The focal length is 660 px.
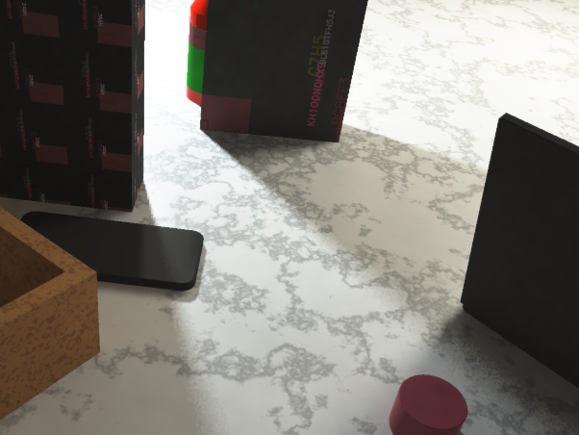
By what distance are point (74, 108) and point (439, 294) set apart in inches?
13.77

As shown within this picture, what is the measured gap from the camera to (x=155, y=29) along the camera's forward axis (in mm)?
1007

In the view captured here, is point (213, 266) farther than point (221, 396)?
Yes

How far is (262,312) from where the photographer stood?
528 millimetres

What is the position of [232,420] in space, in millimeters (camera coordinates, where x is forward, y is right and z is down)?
(437, -38, 136)

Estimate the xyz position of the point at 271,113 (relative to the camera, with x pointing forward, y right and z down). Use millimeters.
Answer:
(759, -20, -119)

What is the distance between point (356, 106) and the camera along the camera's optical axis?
87.9 cm

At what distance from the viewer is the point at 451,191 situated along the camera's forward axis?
729 mm

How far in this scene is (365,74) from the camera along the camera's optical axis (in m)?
0.975

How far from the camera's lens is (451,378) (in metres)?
0.498

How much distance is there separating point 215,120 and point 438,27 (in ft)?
2.012

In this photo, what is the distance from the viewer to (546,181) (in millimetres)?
421

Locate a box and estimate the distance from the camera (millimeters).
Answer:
(39, 74), 537 millimeters

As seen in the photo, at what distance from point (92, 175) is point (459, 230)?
1.177 feet

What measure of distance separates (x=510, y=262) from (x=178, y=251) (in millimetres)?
268

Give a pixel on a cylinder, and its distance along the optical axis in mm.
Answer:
(427, 415), 428 mm

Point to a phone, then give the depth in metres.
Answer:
(125, 249), 0.555 metres

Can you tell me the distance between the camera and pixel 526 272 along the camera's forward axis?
48.1 centimetres
